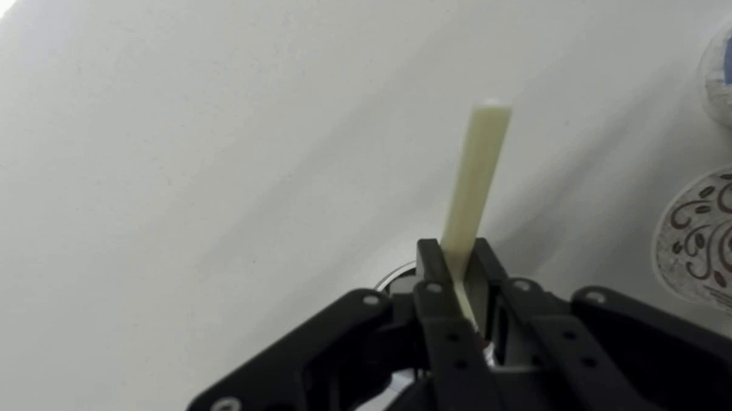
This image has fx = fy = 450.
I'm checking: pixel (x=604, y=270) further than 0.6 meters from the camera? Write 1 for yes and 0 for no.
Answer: 0
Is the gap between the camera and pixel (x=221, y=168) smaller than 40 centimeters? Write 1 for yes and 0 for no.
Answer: 1
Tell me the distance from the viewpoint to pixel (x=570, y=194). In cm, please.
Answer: about 25.0 centimeters
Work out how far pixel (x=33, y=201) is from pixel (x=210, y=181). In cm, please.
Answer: about 9.2 centimeters
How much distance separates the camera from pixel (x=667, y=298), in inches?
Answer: about 10.8 inches
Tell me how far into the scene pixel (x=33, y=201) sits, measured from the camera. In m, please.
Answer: about 0.238 meters
